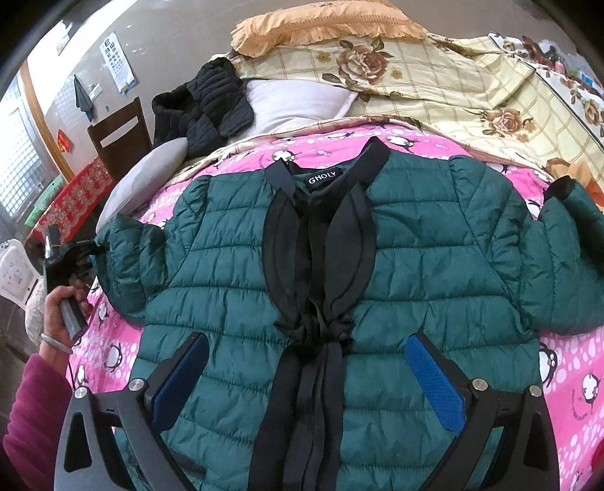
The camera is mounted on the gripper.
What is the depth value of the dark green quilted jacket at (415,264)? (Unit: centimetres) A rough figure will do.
Looks like 21 cm.

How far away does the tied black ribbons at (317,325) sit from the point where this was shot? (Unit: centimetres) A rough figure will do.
Somewhere near 20 cm.

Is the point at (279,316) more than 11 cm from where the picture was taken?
Yes.

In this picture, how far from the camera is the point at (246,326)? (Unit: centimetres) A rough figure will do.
22 cm.

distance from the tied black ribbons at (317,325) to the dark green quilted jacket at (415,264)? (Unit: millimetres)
Around 112 mm, point to point.

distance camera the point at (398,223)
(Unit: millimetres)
The camera is 226 mm from the point at (398,223).

